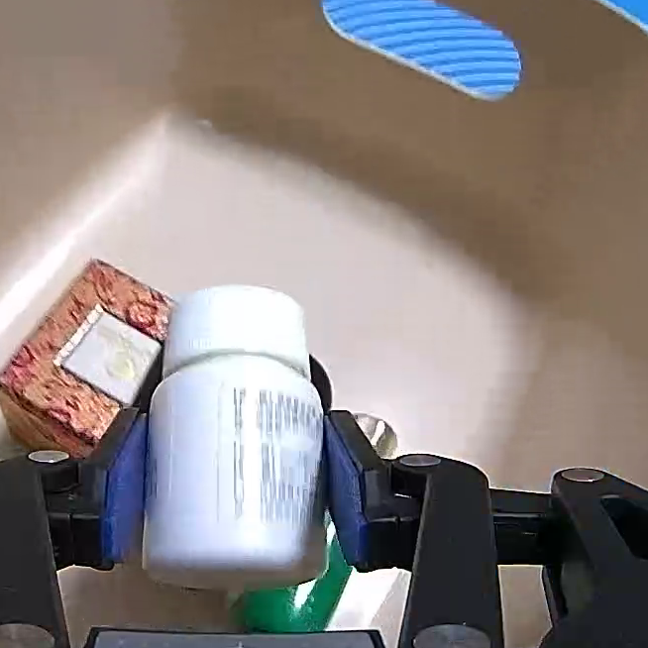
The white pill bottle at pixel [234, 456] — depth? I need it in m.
0.119
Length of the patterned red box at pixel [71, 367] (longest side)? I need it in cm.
6.4
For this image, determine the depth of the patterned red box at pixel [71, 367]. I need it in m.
0.210
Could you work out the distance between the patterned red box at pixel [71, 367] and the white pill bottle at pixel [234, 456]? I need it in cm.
10.3
